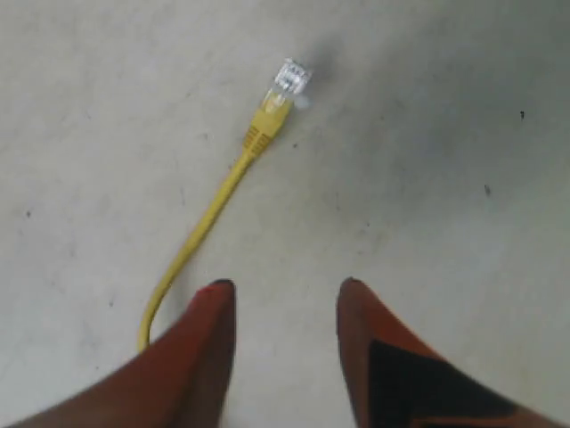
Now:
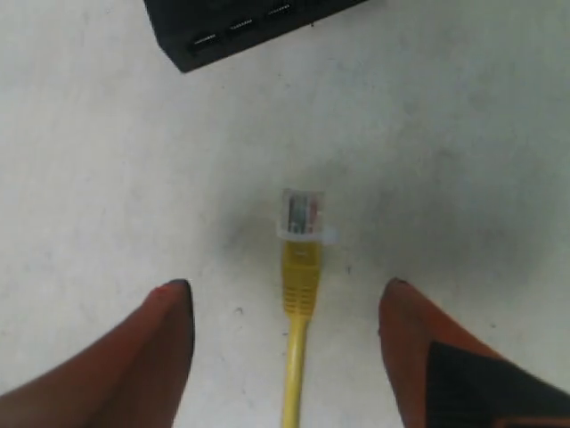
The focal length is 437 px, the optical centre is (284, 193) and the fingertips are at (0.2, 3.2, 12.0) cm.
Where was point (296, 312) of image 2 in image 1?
[249, 148]
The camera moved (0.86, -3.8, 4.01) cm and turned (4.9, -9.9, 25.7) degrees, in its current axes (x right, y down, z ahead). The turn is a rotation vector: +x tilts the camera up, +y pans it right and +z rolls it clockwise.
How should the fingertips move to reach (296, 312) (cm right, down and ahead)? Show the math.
Same point in image 1: (249, 148)
Lens distortion: small
Without the rotation = (249, 148) rotated by (-4.9, 9.9, -25.7) degrees = (314, 187)
Parallax in y = 187 - 312 = -125 px
Pixels from centre = 187 - 193 = -6 px
Depth = (focal length * move down - pixels from centre * move ahead) / parallax = (437 * (-3.8) - (-6) * 4.01) / (-125) = (-1660.6 - (-24.06)) / (-125) = -1636.54 / (-125) = 13.1 cm
Right of the camera = (x - centre x) * depth / focal length = (296 - 284) * 13.1 / 437 = 0.4 cm
Down from the camera = (y - centre y) * depth / focal length = (312 - 193) * 13.1 / 437 = 3.6 cm
From the fingertips = (right, down, depth) - fingertips = (0.4, 3.6, 13.1) - (0.2, 3.2, 12.0) = (0.2, 0.4, 1.1) cm
Between the fingers? maybe
